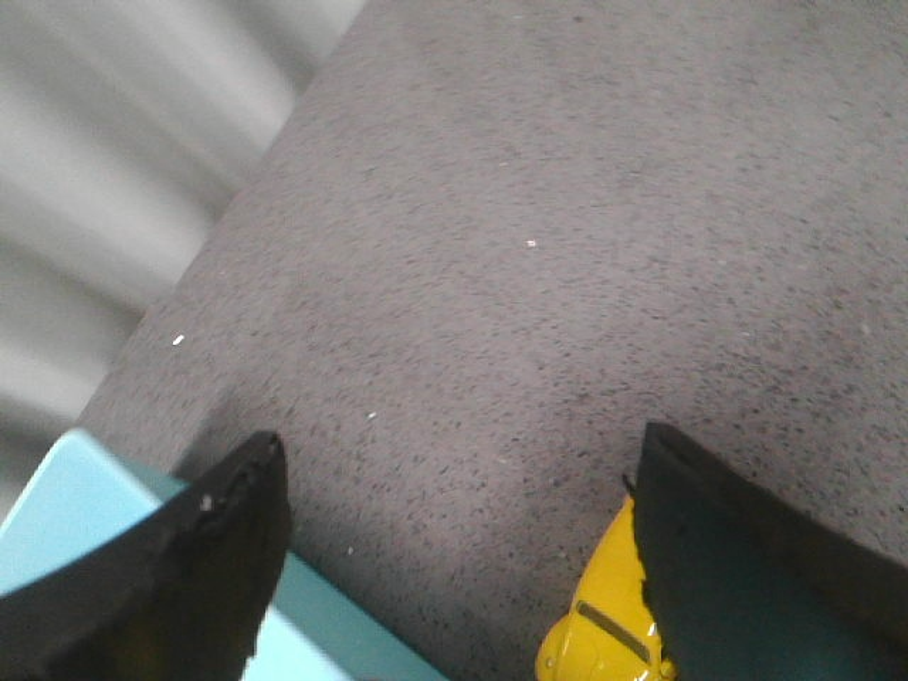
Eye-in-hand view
**Question:** Are my fingertips within 20 cm of the yellow beetle?
**Answer:** Yes

